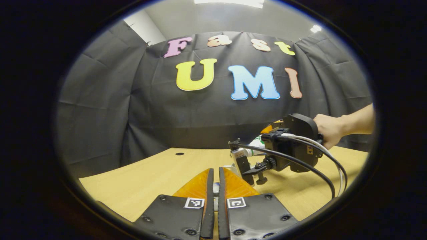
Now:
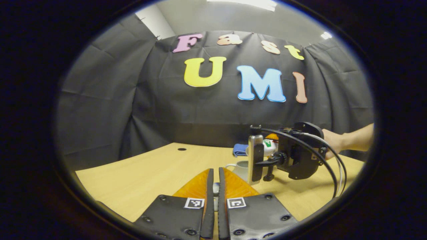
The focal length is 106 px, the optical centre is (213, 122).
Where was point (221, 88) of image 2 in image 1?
[214, 90]
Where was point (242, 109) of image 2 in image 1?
[236, 109]
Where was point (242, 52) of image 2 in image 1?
[232, 52]
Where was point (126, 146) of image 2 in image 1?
[125, 154]
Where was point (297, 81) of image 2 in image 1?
[290, 77]
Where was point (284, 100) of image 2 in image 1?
[278, 96]
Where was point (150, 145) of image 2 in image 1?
[149, 151]
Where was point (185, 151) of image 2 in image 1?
[183, 155]
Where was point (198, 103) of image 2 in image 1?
[192, 106]
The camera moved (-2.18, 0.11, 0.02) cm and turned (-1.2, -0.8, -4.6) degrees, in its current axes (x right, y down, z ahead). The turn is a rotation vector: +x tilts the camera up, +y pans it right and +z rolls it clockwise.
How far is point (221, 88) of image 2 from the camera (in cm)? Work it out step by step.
In image 1: (214, 90)
Lens distortion: too large to triangulate
Depth ≈ 73.7 cm
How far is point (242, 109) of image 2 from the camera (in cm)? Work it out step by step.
In image 1: (236, 109)
Lens distortion: small
Without the rotation = (236, 109) rotated by (1.2, 0.8, 4.6) degrees = (239, 109)
Disparity in x = 239 − 242 = -3 px, too small to triangulate
Depth ≈ 72.0 cm
